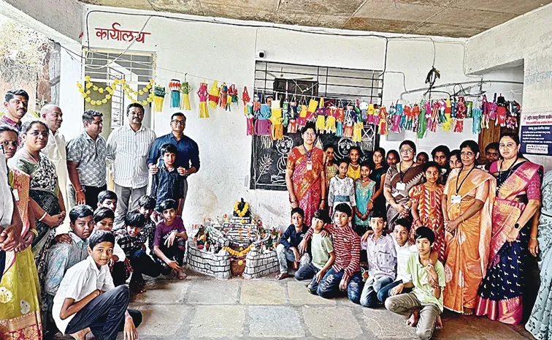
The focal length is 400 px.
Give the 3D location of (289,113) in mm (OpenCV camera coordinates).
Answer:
(156, -647, 4555)

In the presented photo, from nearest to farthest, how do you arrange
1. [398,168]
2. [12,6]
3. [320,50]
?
1. [12,6]
2. [398,168]
3. [320,50]

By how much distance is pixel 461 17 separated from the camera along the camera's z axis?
4242mm

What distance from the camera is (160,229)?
3826mm

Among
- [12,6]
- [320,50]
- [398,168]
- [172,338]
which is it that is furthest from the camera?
[320,50]

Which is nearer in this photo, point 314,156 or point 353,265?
point 353,265

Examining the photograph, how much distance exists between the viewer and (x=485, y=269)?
337cm

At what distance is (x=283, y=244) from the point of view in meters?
4.10

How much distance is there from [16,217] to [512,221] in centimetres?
354

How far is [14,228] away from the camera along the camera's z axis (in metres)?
2.12

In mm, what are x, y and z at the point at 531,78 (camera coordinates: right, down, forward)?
(2489, -890, 3857)

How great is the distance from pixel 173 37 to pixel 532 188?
157 inches

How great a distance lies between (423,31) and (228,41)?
2389mm

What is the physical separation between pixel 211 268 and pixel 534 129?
134 inches

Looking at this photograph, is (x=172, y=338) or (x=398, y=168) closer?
(x=172, y=338)

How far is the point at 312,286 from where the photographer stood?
367 centimetres

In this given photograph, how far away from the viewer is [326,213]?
3.80 meters

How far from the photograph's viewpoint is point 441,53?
16.7 feet

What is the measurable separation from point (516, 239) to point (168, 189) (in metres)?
3.20

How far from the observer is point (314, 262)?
3.87 metres

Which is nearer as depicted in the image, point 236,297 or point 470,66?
point 236,297

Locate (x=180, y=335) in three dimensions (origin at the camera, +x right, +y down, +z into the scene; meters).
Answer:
(-0.67, 1.17, 2.78)

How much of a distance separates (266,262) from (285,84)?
7.38ft
